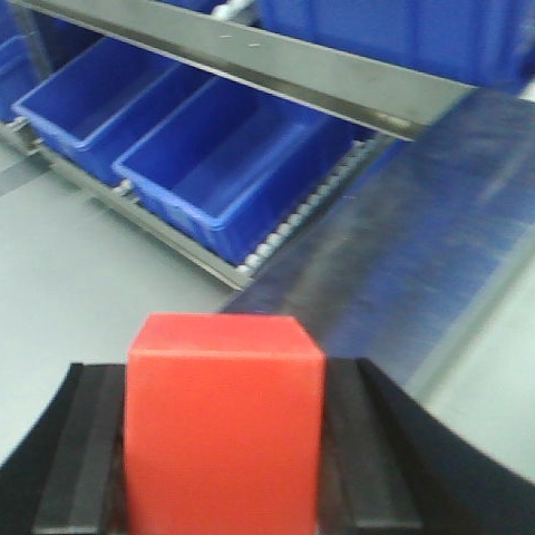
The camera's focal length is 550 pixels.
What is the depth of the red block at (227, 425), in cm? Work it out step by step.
Actual size ≈ 3.5 cm
Endpoints: (124, 423), (322, 427)
Size in pixels = √((322 − 124)² + (427 − 423)²) = 198 px
Depth = focal length × actual size / size in pixels = 550 × 3.5 / 198 = 9.7 cm
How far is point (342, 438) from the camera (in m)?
0.091
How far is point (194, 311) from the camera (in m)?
1.361
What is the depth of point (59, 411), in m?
0.098
